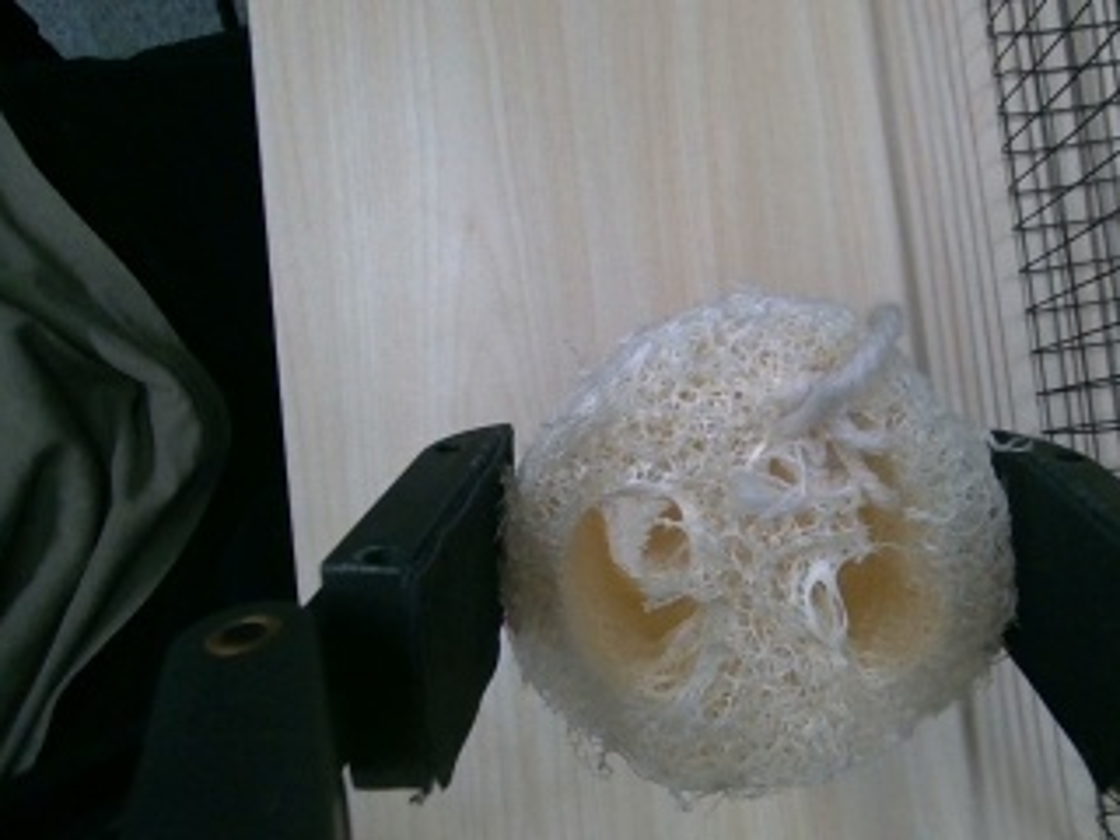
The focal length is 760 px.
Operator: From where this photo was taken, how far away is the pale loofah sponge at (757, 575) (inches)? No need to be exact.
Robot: About 3 in from the camera.
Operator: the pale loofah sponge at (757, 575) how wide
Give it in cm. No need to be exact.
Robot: Something like 5 cm.
